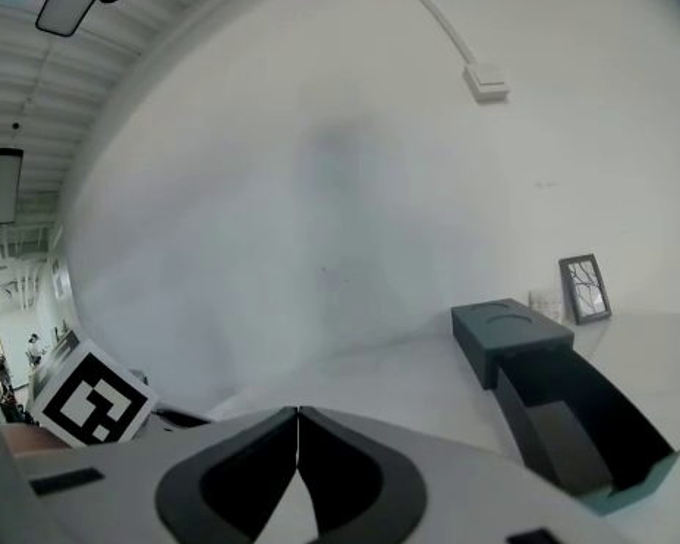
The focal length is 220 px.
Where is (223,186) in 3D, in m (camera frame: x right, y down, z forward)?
(-0.361, -0.282, 0.627)

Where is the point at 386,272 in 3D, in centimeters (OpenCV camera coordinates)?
(11.2, -0.1, 54.3)

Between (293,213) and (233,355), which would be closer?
(293,213)

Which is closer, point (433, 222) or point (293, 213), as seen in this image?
point (433, 222)

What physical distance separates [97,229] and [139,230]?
0.631m

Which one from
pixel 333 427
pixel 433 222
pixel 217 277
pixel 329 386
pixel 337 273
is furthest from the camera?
pixel 217 277

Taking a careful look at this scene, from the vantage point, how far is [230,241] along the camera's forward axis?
63.5cm

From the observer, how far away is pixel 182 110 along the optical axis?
0.652 metres

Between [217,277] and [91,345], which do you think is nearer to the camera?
[91,345]

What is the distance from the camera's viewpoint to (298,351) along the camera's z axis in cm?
61.3

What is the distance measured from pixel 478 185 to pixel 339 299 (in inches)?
17.04

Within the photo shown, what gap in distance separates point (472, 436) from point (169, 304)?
39.67 inches

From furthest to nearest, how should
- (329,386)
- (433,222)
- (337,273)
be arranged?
(337,273), (433,222), (329,386)

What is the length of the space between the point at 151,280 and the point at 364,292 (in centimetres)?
89.6

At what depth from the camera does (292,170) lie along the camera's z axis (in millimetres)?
574

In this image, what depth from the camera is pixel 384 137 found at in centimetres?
51.3

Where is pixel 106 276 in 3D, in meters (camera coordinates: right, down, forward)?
(-1.379, -0.011, 0.880)

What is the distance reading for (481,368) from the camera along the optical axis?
1.006 feet

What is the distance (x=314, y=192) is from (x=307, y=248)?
0.148 m

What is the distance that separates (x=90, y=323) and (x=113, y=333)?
21.38 inches

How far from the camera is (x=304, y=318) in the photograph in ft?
1.970

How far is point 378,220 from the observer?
1.764 feet

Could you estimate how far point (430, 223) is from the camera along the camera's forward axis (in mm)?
511
